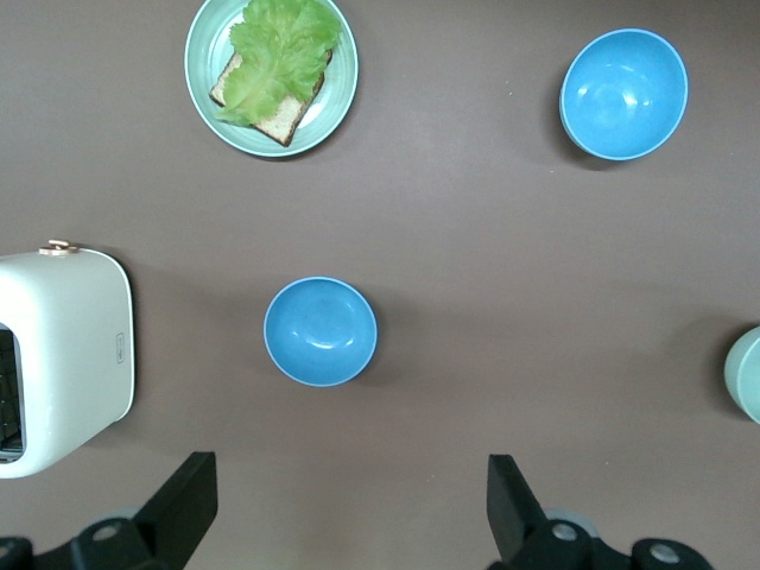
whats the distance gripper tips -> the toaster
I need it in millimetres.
approximately 447 mm

